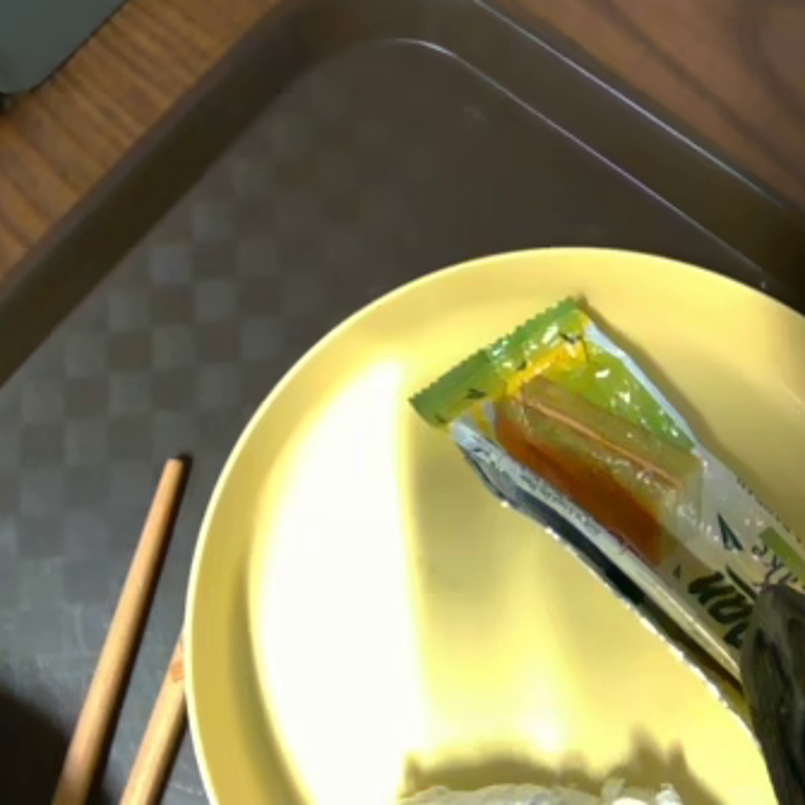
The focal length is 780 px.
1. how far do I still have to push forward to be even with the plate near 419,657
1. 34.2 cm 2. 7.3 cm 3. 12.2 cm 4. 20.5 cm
2
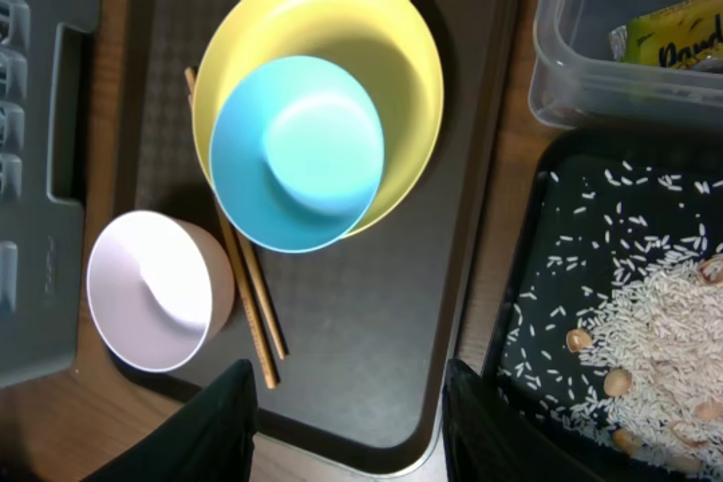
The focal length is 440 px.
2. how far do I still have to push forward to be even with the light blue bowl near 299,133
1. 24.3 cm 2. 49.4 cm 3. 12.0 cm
1
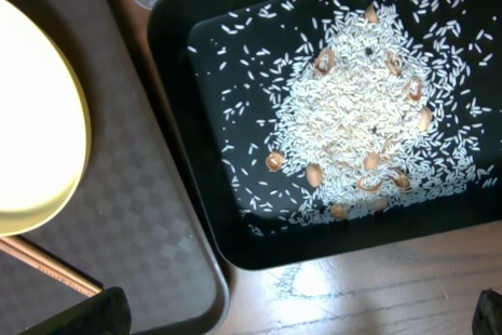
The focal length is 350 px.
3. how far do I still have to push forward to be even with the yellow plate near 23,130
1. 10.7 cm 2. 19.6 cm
2
